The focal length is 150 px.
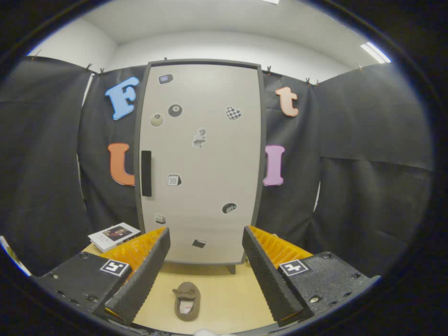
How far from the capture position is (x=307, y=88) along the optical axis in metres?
0.983

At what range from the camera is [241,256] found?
52.6 cm

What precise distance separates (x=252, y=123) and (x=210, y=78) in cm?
23.0

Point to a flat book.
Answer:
(113, 235)

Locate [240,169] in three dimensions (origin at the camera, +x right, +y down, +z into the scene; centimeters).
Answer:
(5.4, 0.6, 48.9)

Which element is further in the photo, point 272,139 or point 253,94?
point 272,139

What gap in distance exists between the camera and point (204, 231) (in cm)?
49.6

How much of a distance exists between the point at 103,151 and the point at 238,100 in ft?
3.037

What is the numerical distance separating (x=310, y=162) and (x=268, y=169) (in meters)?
0.359

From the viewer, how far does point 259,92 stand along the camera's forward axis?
466 millimetres

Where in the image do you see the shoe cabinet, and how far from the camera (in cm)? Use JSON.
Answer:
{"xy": [201, 162], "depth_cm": 47.1}

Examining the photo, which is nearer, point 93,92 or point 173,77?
point 173,77

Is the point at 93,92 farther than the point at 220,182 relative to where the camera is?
Yes

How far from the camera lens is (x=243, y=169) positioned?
0.490 m

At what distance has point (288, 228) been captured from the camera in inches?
43.19

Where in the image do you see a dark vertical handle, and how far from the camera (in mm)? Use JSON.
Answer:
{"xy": [146, 174], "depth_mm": 443}

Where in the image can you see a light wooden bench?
(224, 300)

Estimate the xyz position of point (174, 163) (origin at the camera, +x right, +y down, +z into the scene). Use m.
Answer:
(-0.151, -0.016, 0.460)

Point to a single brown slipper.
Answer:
(186, 300)

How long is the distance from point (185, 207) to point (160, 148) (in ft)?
0.756

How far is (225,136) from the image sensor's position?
0.471 m

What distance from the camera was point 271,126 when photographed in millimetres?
1012
